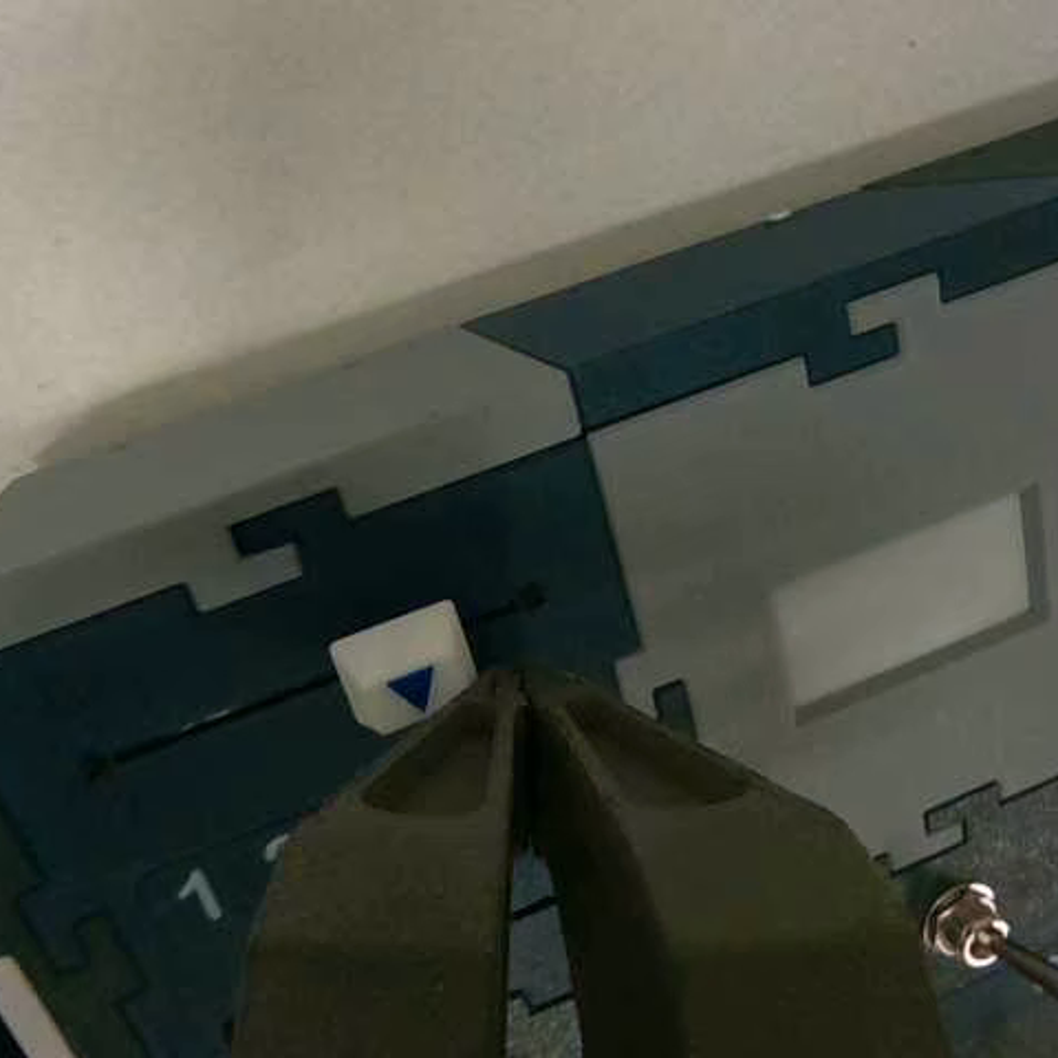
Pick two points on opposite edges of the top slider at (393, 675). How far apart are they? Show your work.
True size: about 2.0 cm
Edge pixels: (345, 694), (470, 646)
Size in pixels = sqrt((470 - 345)^2 + (694 - 646)^2) = 134 px
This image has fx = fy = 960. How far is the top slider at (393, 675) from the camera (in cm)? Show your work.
Depth = focal length * true size / size in pixels = 960 * 2.0 / 134 = 14.3 cm
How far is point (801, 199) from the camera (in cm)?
22.9
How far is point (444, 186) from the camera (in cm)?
21.0
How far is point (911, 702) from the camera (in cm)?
17.2
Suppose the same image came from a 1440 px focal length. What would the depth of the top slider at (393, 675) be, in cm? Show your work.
Depth = focal length * true size / size in pixels = 1440 * 2.0 / 134 = 21.5 cm
